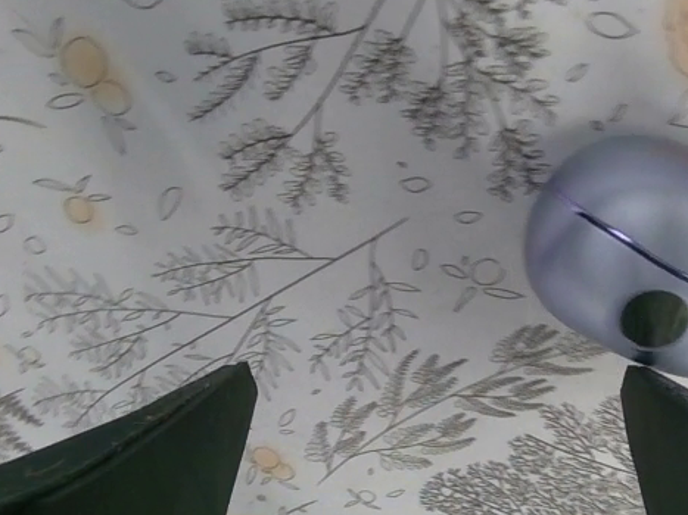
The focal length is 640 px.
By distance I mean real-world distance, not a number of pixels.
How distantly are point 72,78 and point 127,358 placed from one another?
0.288 ft

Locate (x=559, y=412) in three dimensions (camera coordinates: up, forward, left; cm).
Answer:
(-4.5, 17.5, -6.2)

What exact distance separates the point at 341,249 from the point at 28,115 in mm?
90

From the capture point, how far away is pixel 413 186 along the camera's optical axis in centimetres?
15.8

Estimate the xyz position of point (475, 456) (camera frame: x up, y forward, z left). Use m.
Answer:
(-0.062, 0.191, -0.041)

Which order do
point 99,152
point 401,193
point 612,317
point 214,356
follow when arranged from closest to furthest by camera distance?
point 612,317 < point 401,193 < point 99,152 < point 214,356

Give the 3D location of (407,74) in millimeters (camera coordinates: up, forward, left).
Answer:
(42, 147, -15)

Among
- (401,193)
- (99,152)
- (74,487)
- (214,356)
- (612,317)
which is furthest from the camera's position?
(214,356)

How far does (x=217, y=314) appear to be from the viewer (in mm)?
196

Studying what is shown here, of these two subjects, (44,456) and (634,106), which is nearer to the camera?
(44,456)

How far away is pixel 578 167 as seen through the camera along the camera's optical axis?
0.125 m

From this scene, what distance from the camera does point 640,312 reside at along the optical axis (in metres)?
0.123

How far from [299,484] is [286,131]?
0.124m

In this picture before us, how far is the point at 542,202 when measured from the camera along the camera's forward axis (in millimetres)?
130

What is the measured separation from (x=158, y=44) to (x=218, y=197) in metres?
0.039

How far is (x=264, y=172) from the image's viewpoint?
170 millimetres

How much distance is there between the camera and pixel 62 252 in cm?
20.3

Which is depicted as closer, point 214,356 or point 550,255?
point 550,255

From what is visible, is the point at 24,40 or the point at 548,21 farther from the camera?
the point at 24,40

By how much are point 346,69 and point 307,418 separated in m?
0.110

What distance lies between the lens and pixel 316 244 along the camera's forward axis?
6.87 inches

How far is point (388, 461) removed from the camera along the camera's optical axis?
0.665 feet

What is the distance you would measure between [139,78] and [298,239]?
5.5cm
